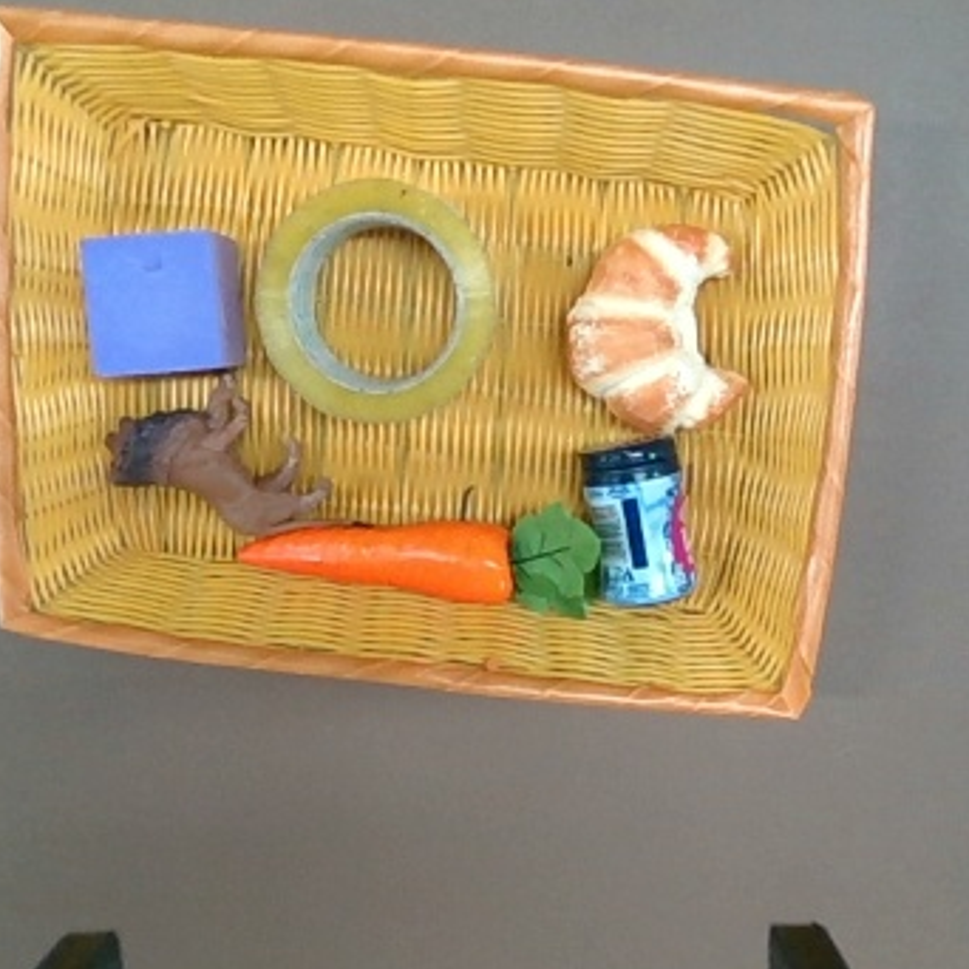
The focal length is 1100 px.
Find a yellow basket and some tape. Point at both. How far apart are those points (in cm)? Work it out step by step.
Yellow basket: at (123, 128), depth ≈ 53.0 cm
Tape: at (375, 202), depth ≈ 50.3 cm
Offset in the image plane ≈ 13.4 cm
Depth offset = 53.0 - 50.3 = 2.7 cm
Straight-line distance = sqrt(offset in the image plane^2 + depth offset^2) = sqrt(13.4^2 + 2.7^2) = 13.7 cm
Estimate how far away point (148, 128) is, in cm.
53.4
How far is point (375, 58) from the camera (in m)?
0.47
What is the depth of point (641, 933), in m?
0.61
